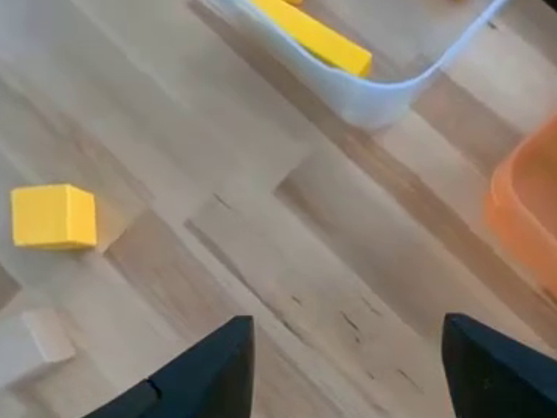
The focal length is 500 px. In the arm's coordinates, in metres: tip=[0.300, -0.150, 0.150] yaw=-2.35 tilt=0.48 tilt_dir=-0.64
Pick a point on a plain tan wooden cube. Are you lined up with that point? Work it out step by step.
Plain tan wooden cube: at (28, 345)
Going straight down, the gripper lands at: (350, 319)
Offset right in the picture ≈ -0.158 m
Offset up in the picture ≈ -0.012 m
Picture right, in the arm's axes = (cos(yaw), sin(yaw)) = (cos(-2.35), sin(-2.35)) = (-0.703, -0.711)
Picture up, in the arm's axes = (-sin(yaw), cos(yaw)) = (0.711, -0.703)
Move = offset right * picture right + offset up * picture up = -0.158 * (-0.703, -0.711) + (-0.012) * (0.711, -0.703) = (0.103, 0.121) m
Target = tip + move = (0.300, -0.150) + (0.103, 0.121) = (0.403, -0.029) m
Length of the move = sqrt(0.103^2 + 0.121^2) = 0.159 m
Lined up (within 0.02 m)? 0.159 >= 0.02, so no
